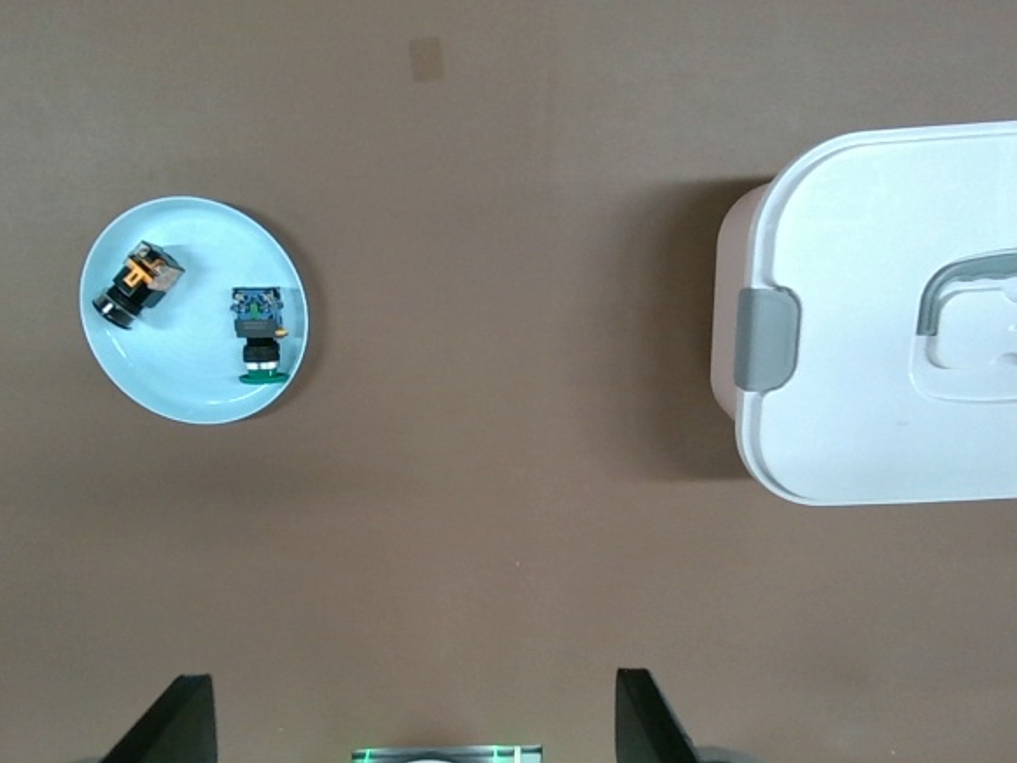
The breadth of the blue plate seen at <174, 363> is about 18 centimeters.
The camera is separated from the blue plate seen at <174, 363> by 58 centimeters.
